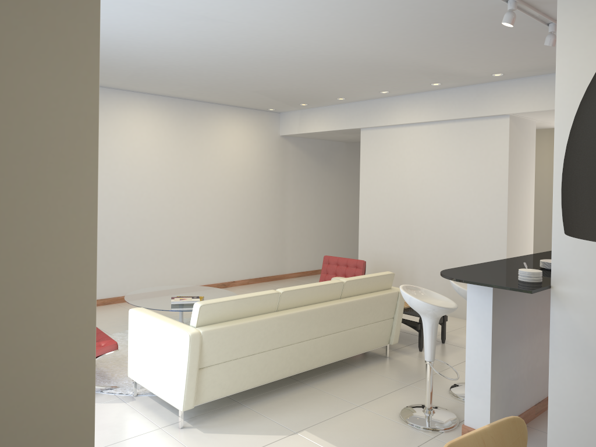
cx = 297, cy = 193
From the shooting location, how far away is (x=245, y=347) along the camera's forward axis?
401 centimetres

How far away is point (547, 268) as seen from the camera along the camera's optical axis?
3.75 meters

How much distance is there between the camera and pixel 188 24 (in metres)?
4.52

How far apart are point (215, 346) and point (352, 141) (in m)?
7.60

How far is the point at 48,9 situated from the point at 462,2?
3215 mm

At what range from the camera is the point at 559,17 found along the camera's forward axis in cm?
310

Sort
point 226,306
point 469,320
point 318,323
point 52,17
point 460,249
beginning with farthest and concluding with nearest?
point 460,249 → point 318,323 → point 226,306 → point 469,320 → point 52,17

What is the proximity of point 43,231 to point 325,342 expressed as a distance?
3524mm

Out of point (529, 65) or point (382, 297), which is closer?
point (382, 297)

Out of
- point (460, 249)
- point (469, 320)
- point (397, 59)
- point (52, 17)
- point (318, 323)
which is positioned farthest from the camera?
point (460, 249)

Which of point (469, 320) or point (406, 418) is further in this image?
point (406, 418)

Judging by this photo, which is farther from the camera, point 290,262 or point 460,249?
point 290,262

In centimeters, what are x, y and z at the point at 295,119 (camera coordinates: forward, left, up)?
(948, 4, 135)

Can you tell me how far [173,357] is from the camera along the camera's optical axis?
378cm

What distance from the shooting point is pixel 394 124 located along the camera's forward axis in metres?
7.86

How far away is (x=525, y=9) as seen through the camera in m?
3.99

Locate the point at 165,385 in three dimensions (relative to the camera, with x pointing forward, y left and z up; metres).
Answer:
(3.87, 1.00, -1.44)

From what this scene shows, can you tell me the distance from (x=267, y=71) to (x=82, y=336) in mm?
5102

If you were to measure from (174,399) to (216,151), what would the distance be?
5.57 metres

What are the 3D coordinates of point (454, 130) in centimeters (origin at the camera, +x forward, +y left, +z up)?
(721, -219, 87)

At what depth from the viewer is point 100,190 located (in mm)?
7491

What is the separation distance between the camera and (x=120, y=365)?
5019 millimetres

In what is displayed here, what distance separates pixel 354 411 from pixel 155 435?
1.53 metres
